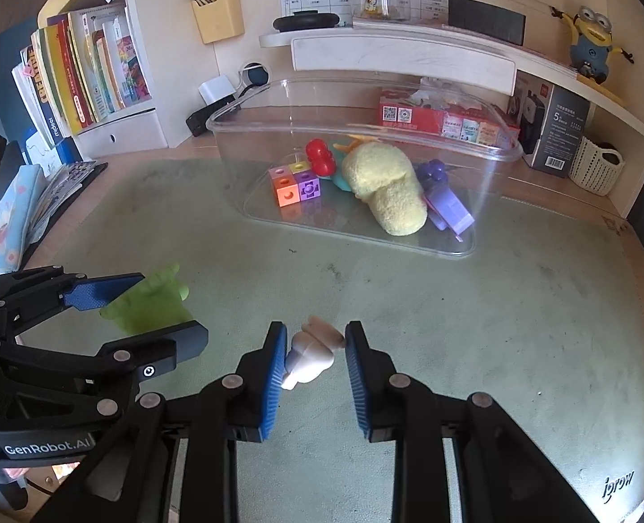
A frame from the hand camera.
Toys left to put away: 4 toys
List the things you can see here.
I can see black gripper jaws with blue pads, a small pale toy, a green toy, a clear plastic bin of colourful toys, books, boxes, a woven basket and a Minion figure.
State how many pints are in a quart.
Two pints
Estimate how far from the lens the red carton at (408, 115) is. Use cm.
32.1
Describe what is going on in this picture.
A black gripper with blue pads is holding a small pale toy above a grey-green desk mat, with a clear bin of colourful toys behind it and another gripper beside a green toy on the left.
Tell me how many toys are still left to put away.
There are 4 toys left to put away.
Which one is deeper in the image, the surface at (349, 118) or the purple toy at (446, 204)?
surface at (349, 118)
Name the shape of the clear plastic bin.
Rectangular with rounded corners
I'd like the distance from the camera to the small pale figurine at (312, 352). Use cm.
11.1
